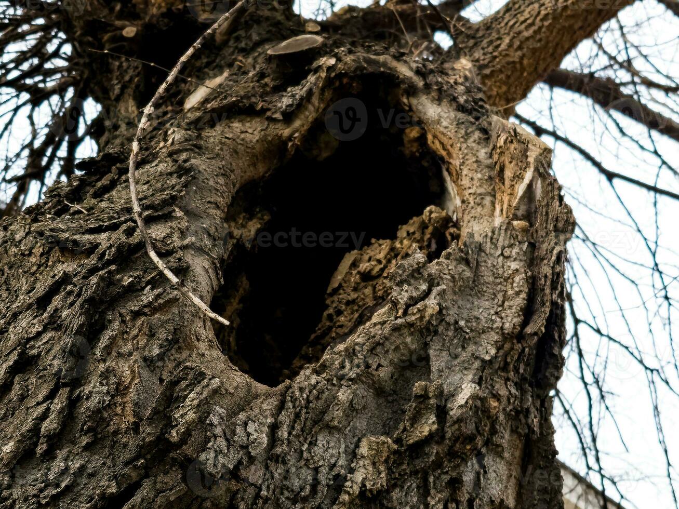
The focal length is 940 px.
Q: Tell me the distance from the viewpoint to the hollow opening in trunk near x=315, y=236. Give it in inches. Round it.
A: ~48 inches
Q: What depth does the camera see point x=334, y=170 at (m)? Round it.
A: ~1.22 metres
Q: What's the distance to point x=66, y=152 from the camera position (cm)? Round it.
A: ~152 centimetres
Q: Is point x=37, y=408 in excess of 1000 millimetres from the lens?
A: No
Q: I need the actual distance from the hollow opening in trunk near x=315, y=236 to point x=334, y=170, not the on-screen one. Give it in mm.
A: ~90 millimetres
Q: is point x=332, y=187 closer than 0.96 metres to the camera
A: No
